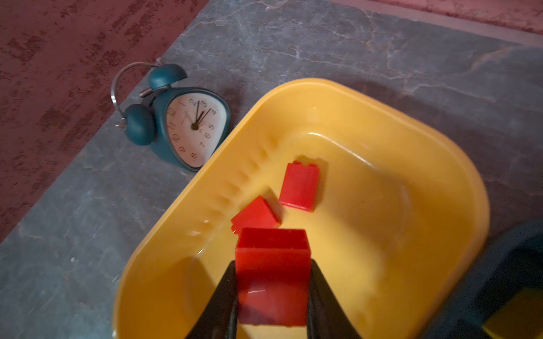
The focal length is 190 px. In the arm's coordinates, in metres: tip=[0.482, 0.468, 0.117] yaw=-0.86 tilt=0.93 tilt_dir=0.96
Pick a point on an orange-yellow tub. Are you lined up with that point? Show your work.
Orange-yellow tub: pixel (458, 164)
Spot straight below the gripper: (266, 273)
Offset right in the picture ≈ 0.108 m
Offset up in the picture ≈ 0.052 m
Picture right, in the arm's axes = (cos(yaw), sin(yaw)) = (cos(-0.86), sin(-0.86)) = (0.652, -0.758)
Picture up, in the arm's axes = (-sin(yaw), cos(yaw)) = (0.758, 0.652)
Move = offset right × picture right + offset up × picture up = 0.108 × (0.652, -0.758) + 0.052 × (0.758, 0.652) = (0.110, -0.048) m
Target = tip + move = (0.482, 0.468) + (0.110, -0.048) = (0.592, 0.420) m
Distance to move = √(0.110² + (-0.048)²) = 0.120 m
Lined up (within 0.02 m)? 0.120 ≥ 0.02, so no
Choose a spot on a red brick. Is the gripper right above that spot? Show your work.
Red brick: pixel (271, 249)
Spot straight below the gripper: (266, 273)
Offset right in the picture ≈ 0.009 m
Offset up in the picture ≈ 0.011 m
Picture right, in the arm's axes = (cos(yaw), sin(yaw)) = (cos(-0.86), sin(-0.86)) = (0.652, -0.758)
Picture up, in the arm's axes = (-sin(yaw), cos(yaw)) = (0.758, 0.652)
Move = offset right × picture right + offset up × picture up = 0.009 × (0.652, -0.758) + 0.011 × (0.758, 0.652) = (0.014, 0.000) m
Target = tip + move = (0.482, 0.468) + (0.014, 0.000) = (0.496, 0.468) m
Distance to move = √(0.014² + 0.000²) = 0.014 m
Lined up (within 0.02 m)? 0.014 < 0.02, so yes
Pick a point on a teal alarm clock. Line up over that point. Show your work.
Teal alarm clock: pixel (188, 126)
Spot straight below the gripper: (266, 273)
Offset right in the picture ≈ -0.097 m
Offset up in the picture ≈ 0.125 m
Picture right, in the arm's axes = (cos(yaw), sin(yaw)) = (cos(-0.86), sin(-0.86)) = (0.652, -0.758)
Picture up, in the arm's axes = (-sin(yaw), cos(yaw)) = (0.758, 0.652)
Move = offset right × picture right + offset up × picture up = -0.097 × (0.652, -0.758) + 0.125 × (0.758, 0.652) = (0.032, 0.155) m
Target = tip + move = (0.482, 0.468) + (0.032, 0.155) = (0.514, 0.623) m
Distance to move = √(0.032² + 0.155²) = 0.158 m
Lined up already (within 0.02 m)? 0.158 ≥ 0.02, so no
